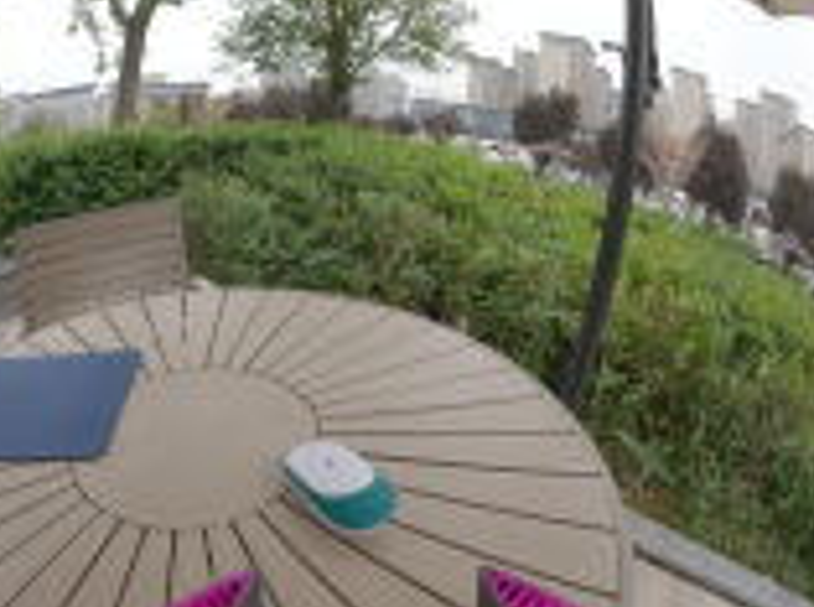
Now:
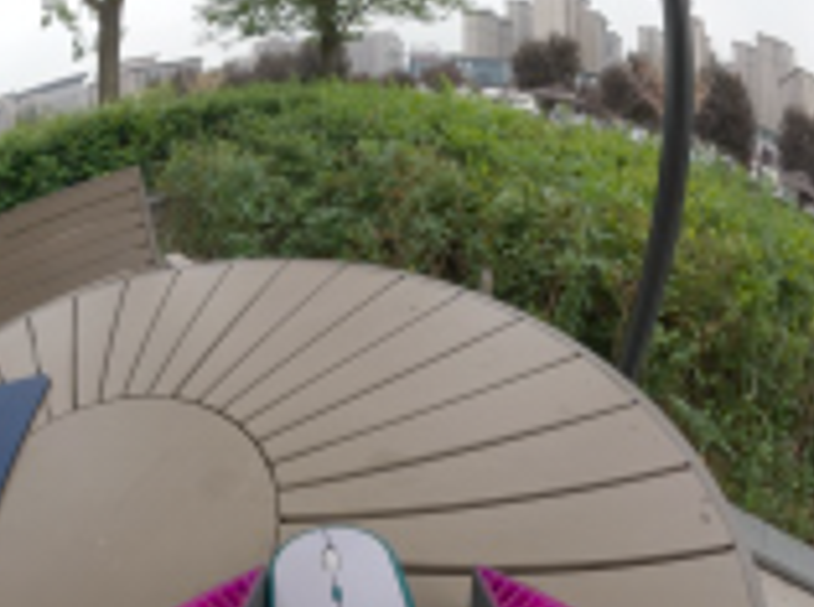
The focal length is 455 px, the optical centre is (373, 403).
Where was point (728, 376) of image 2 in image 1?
[679, 418]
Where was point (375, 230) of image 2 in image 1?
[367, 275]
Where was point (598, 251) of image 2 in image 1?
[562, 304]
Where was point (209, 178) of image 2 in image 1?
[218, 211]
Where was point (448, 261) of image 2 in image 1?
[430, 307]
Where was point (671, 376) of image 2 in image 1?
[621, 415]
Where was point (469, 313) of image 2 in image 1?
[438, 338]
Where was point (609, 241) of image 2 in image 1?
[572, 296]
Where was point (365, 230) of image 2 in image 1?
[358, 274]
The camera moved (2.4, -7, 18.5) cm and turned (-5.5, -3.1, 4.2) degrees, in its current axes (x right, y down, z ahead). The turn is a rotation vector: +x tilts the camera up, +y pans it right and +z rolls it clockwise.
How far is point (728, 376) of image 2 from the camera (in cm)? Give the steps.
Match in image 1: (679, 418)
Lens distortion: too large to triangulate
Depth by eye: about 112.4 cm
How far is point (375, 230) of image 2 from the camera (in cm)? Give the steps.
Match in image 1: (367, 275)
Lens distortion: small
With the camera's turn undone = (367, 275) rotated by (5.5, 3.1, -4.2) degrees = (381, 226)
Parallax in x = 381 - 375 = 6 px, too small to triangulate
Depth by eye: about 180.6 cm
